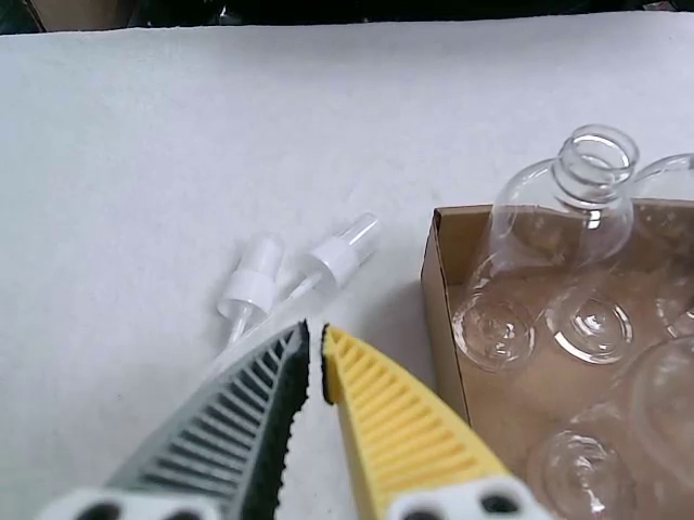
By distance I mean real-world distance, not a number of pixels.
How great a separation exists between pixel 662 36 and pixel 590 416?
35.4 cm

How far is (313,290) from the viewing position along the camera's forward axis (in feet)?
0.803

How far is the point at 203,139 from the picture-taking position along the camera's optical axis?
316 millimetres

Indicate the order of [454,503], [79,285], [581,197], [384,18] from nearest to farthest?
1. [454,503]
2. [581,197]
3. [79,285]
4. [384,18]

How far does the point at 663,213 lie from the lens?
20.5 centimetres

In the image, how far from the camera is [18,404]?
209 mm

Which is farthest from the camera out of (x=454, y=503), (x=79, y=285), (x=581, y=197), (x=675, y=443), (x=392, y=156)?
(x=392, y=156)

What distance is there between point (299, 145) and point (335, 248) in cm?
9.9

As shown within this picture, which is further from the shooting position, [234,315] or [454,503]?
[234,315]

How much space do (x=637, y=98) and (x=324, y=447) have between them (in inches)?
12.90

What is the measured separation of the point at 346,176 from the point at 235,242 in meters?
0.080

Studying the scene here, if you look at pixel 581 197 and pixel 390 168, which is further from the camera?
pixel 390 168

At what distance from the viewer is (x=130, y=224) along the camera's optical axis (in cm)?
27.1

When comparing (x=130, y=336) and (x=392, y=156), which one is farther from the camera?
(x=392, y=156)

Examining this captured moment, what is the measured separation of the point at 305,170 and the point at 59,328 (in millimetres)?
156

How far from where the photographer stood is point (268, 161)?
0.304 metres

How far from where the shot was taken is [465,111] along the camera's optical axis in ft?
1.116

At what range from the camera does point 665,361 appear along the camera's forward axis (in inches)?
8.68

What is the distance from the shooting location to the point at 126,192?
28.6 cm

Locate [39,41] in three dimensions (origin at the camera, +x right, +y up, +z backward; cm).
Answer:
(-24.0, 17.0, -37.9)

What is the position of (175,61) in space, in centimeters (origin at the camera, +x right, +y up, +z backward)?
(-12.9, 14.9, -36.7)

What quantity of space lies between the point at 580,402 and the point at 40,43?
440 millimetres

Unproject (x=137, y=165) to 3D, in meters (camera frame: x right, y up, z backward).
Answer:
(-0.129, 0.059, -0.300)
